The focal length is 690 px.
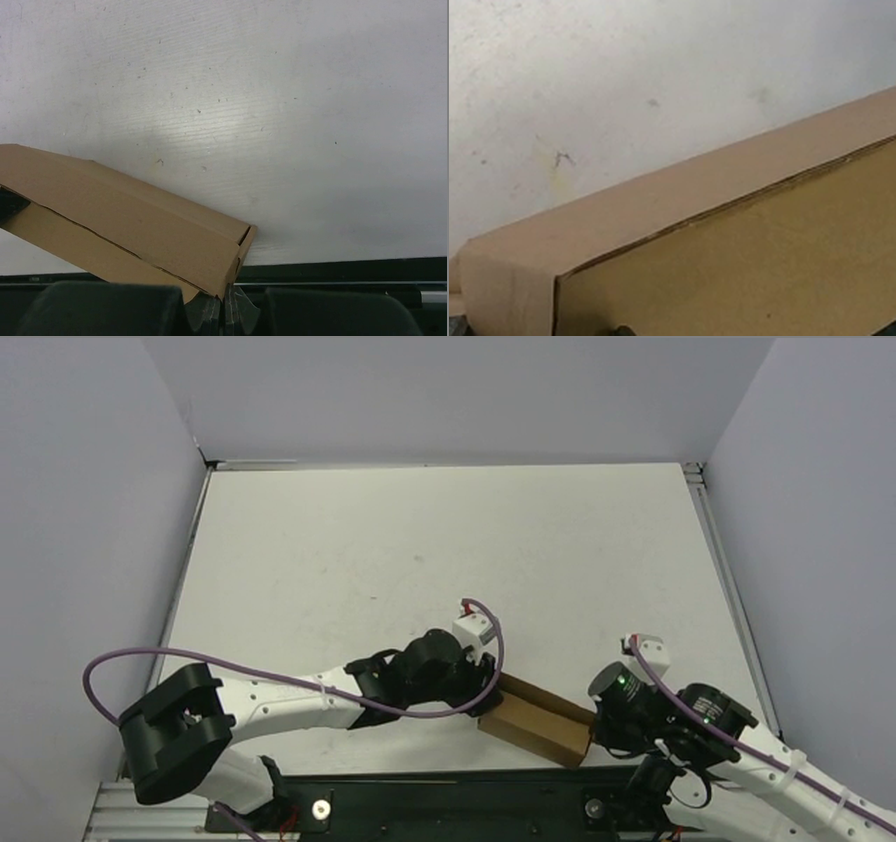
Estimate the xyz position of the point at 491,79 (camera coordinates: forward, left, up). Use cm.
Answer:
(23.7, 6.3, 3.1)

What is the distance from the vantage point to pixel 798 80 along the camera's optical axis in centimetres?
31.5

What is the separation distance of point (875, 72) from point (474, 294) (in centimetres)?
25.5

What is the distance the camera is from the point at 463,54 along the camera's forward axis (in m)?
0.233

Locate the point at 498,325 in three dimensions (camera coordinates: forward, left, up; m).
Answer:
(0.132, 0.035, -0.031)

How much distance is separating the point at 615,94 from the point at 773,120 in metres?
0.076

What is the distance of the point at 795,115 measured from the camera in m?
0.311

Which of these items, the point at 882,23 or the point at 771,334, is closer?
the point at 771,334

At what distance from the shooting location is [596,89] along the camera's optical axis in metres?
0.259

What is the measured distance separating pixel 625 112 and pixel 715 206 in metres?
0.125

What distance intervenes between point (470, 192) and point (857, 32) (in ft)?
0.657

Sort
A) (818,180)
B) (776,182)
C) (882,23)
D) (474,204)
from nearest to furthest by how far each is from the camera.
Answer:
(776,182) → (818,180) → (474,204) → (882,23)

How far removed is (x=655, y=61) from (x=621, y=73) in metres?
0.016

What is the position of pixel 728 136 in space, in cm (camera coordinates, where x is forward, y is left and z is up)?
(29.0, -2.2, 1.2)

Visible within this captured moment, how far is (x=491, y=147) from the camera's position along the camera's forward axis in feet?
0.763

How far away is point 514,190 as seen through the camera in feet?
0.769

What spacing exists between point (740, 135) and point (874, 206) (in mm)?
110

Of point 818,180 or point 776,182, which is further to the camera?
point 818,180

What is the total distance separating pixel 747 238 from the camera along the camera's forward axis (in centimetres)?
16.5

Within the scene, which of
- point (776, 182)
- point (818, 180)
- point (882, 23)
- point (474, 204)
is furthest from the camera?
point (882, 23)

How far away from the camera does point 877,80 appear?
1.126ft

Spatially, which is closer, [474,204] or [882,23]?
[474,204]

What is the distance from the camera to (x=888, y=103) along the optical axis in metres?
0.209
